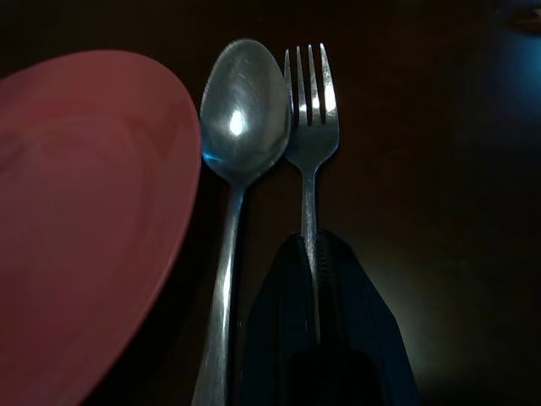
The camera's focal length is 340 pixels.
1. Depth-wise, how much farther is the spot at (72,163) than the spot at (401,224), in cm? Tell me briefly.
Depth difference is 5.0 cm.
